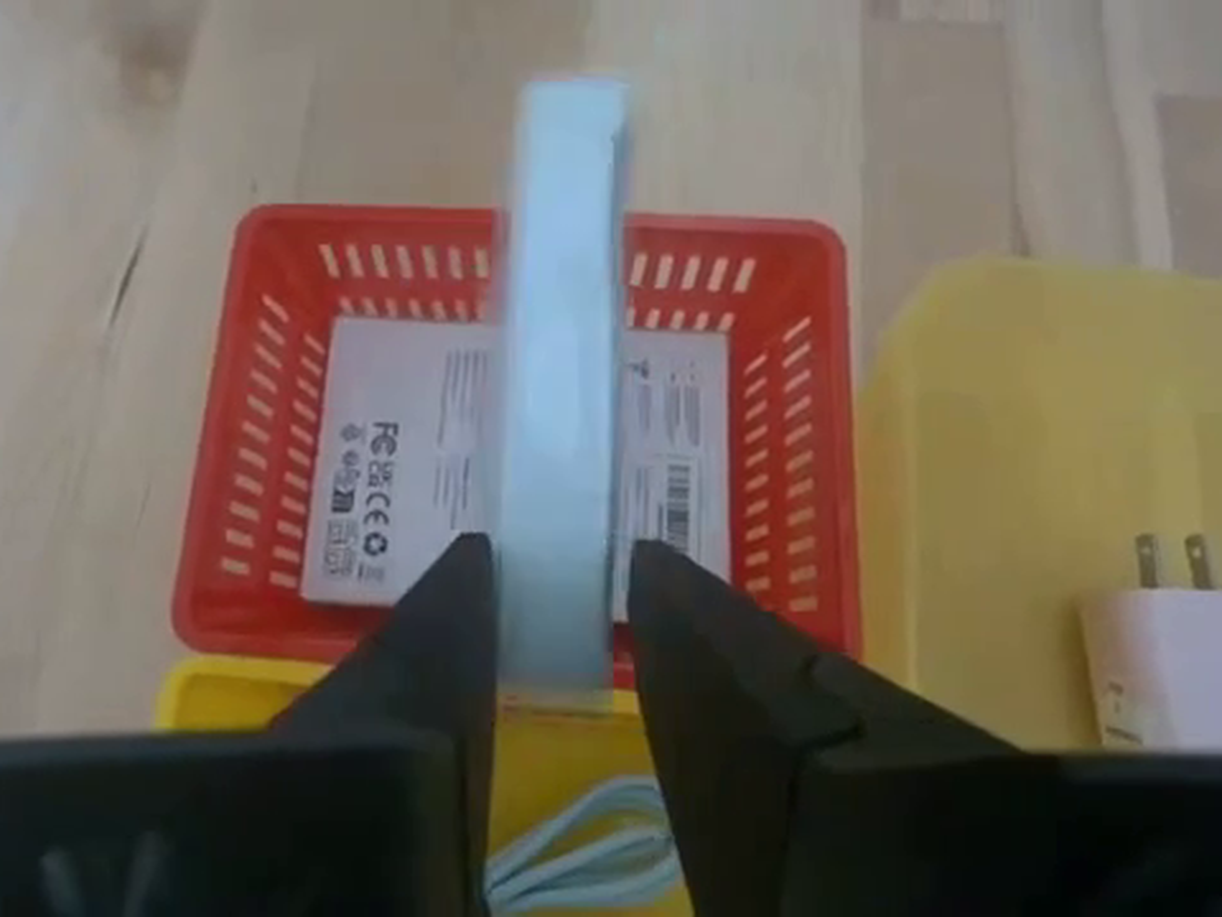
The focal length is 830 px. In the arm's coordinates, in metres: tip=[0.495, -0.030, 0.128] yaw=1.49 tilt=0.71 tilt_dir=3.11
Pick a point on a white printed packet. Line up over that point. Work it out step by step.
White printed packet: pixel (566, 383)
Going straight down, the gripper lands at: (570, 598)
Offset right in the image: about 0.000 m
Offset up in the image: about 0.027 m
Image right, in the arm's axes = (cos(yaw), sin(yaw)) = (cos(1.49), sin(1.49)) = (0.081, 0.997)
Image up, in the arm's axes = (-sin(yaw), cos(yaw)) = (-0.997, 0.081)
Move = offset right * image right + offset up * image up = 0.000 * (0.081, 0.997) + 0.027 * (-0.997, 0.081) = (-0.027, 0.002) m
Goal = tip + move = (0.495, -0.030) + (-0.027, 0.002) = (0.468, -0.028) m
Distance to move = sqrt((-0.027)^2 + 0.002^2) = 0.027 m
Already lined up (within 0.02 m)? 0.027 >= 0.02, so no
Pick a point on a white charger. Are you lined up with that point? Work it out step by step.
White charger: pixel (1179, 668)
Going straight down, the gripper lands at: (570, 598)
Offset right in the image: about 0.154 m
Offset up in the image: about 0.000 m
Image right, in the arm's axes = (cos(yaw), sin(yaw)) = (cos(1.49), sin(1.49)) = (0.081, 0.997)
Image up, in the arm's axes = (-sin(yaw), cos(yaw)) = (-0.997, 0.081)
Move = offset right * image right + offset up * image up = 0.154 * (0.081, 0.997) + 0.000 * (-0.997, 0.081) = (0.012, 0.154) m
Goal = tip + move = (0.495, -0.030) + (0.012, 0.154) = (0.507, 0.124) m
Distance to move = sqrt(0.012^2 + 0.154^2) = 0.154 m
Lined up (within 0.02 m)? 0.154 >= 0.02, so no
